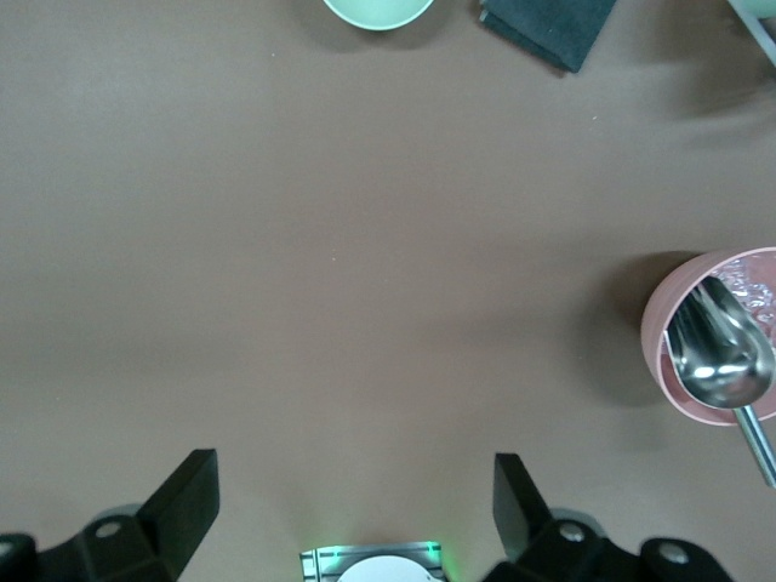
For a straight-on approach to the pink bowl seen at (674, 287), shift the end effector 309 mm right and 28 mm up.
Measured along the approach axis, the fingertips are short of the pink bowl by 323 mm.
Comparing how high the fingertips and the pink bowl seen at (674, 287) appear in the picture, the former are lower.
